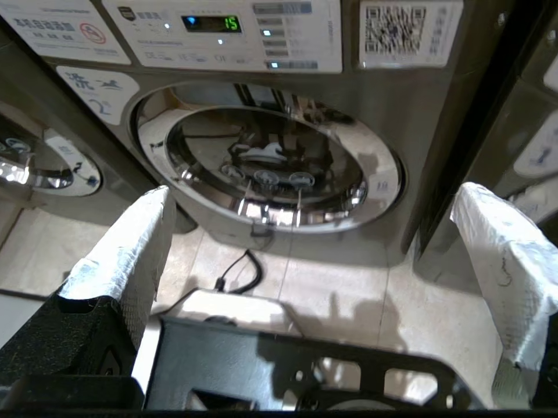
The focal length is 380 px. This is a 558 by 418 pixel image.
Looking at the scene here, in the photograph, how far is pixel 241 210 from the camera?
3.171 ft

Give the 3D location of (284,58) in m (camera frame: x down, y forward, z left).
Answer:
(-0.183, 0.462, -0.007)

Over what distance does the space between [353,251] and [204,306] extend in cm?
53.2

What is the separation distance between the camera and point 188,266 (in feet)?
4.383

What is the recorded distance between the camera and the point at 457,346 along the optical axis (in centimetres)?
109.0

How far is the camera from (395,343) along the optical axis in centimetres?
112.2

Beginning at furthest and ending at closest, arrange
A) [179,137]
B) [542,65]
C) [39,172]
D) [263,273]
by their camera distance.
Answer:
[263,273] → [39,172] → [179,137] → [542,65]

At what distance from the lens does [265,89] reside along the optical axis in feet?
1.764

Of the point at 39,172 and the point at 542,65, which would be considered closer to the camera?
the point at 542,65

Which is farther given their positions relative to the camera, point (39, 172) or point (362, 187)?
point (39, 172)

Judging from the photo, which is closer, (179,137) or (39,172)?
(179,137)

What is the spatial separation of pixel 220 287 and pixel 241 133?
2.425ft

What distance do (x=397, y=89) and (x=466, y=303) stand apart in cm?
88.1

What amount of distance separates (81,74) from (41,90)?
0.182m

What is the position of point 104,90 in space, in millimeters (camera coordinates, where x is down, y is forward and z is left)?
(-192, 617, 282)

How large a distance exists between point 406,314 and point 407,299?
0.151ft

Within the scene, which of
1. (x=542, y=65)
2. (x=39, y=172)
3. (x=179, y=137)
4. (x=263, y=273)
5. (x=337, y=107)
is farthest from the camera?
(x=263, y=273)

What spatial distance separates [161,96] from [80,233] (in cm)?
107.8

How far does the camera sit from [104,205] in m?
1.237

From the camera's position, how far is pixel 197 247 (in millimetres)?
1357

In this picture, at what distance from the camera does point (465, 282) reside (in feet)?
3.519

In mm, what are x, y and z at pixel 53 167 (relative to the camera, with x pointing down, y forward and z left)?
(-112, 1027, 606)

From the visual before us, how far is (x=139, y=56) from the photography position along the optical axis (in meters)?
0.513
